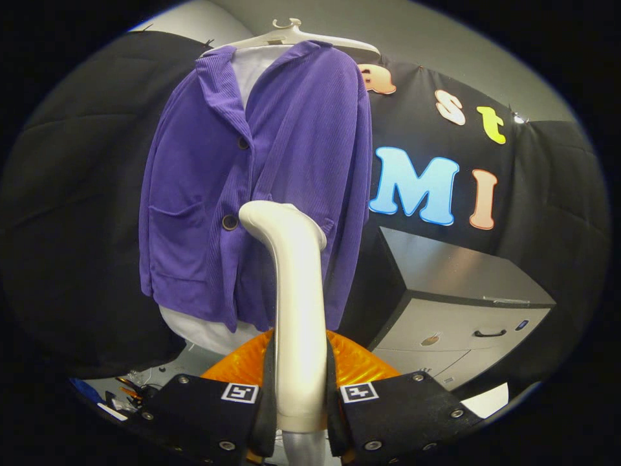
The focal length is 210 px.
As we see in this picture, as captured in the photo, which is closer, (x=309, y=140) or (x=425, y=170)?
(x=309, y=140)

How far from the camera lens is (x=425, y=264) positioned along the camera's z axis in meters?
0.34

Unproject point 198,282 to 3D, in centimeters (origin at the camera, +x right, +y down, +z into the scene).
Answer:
(-17.4, 8.7, 28.9)

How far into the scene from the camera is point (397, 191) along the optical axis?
2.500ft

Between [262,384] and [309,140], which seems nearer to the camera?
[262,384]

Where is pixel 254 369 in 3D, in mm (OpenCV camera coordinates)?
(-26, 75, 79)

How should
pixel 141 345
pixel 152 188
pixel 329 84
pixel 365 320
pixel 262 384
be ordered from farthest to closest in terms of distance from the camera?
pixel 141 345 → pixel 365 320 → pixel 152 188 → pixel 329 84 → pixel 262 384

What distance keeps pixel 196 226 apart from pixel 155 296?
0.623 feet

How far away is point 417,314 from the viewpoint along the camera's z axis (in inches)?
10.61

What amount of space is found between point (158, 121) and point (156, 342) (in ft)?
4.21

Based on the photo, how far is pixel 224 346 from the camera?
0.32m

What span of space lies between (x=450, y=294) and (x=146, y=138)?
1.14m

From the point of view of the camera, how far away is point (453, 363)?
304 millimetres

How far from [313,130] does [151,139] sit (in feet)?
2.79

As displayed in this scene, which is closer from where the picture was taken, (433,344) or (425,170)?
(433,344)

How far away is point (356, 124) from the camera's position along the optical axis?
26.1cm

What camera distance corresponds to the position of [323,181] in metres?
0.28

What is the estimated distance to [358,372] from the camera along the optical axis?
0.08 m

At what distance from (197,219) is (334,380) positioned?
0.972 ft

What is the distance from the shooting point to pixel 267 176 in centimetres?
25.6

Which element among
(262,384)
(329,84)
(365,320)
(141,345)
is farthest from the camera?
(141,345)

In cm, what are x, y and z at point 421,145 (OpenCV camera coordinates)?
(46.1, -41.5, 72.2)

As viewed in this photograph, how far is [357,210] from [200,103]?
1.039ft
